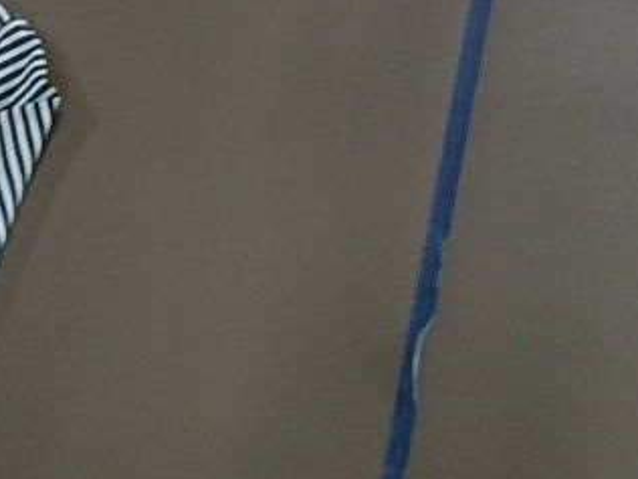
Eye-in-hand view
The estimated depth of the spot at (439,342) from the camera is 395 millimeters.
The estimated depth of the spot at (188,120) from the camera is 439 millimeters.
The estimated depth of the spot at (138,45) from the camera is 452 millimeters.
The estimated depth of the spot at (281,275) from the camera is 417 millimeters.
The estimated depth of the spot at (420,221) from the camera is 405 millimeters.
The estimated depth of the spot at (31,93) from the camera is 449 millimeters.
